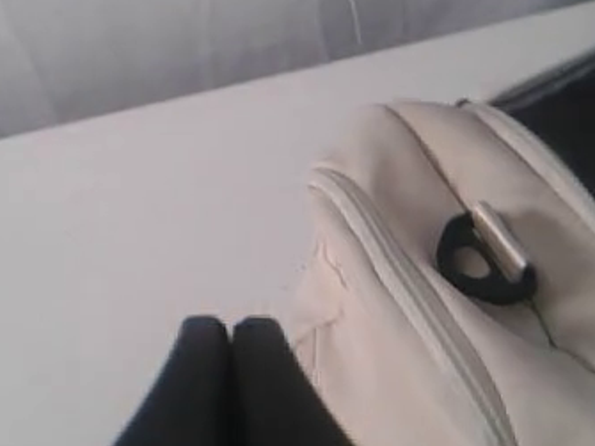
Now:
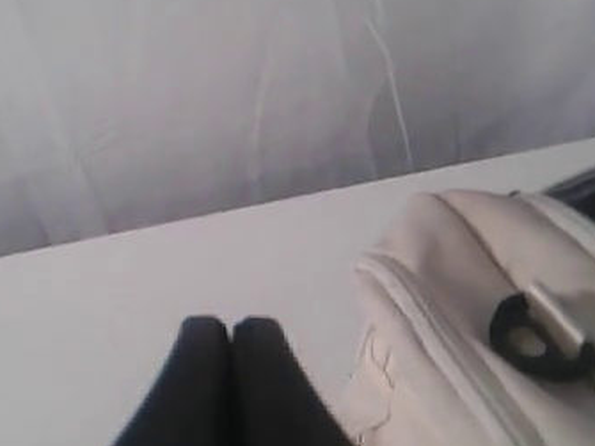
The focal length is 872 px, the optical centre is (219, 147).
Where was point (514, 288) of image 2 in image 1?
[461, 206]
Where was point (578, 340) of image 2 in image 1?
[520, 264]
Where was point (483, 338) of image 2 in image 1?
[432, 261]
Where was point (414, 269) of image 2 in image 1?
[366, 188]
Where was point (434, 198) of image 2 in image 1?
[385, 109]
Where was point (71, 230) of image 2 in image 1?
[22, 119]
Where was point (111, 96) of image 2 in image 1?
out of view
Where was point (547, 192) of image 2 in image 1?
[495, 102]
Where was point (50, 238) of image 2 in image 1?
[1, 128]
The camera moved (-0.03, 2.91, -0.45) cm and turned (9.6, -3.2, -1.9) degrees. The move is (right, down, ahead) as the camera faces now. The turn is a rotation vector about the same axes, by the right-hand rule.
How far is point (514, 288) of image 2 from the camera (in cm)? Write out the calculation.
Same point in image 1: (461, 206)
Lens distortion: small
With the camera's turn undone = (461, 206) rotated by (-9.6, 3.2, 1.9) degrees = (517, 368)
Parallax in y = 368 - 288 = 80 px
Pixels from centre = 368 - 147 = 221 px
Depth = (focal length * move down - pixels from centre * move ahead) / parallax = (872 * 2.91 - 221 * (-0.45)) / 80 = (2537.52 - (-99.45)) / 80 = 2636.97 / 80 = 33.0 cm
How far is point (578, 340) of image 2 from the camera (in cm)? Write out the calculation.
Same point in image 1: (520, 264)
Lens distortion: small
With the camera's turn undone = (520, 264) rotated by (-9.6, 3.2, 1.9) degrees = (582, 434)
Parallax in y = 434 - 340 = 94 px
Pixels from centre = 434 - 147 = 287 px
Depth = (focal length * move down - pixels from centre * move ahead) / parallax = (872 * 2.91 - 287 * (-0.45)) / 94 = (2537.52 - (-129.15)) / 94 = 2666.67 / 94 = 28.4 cm
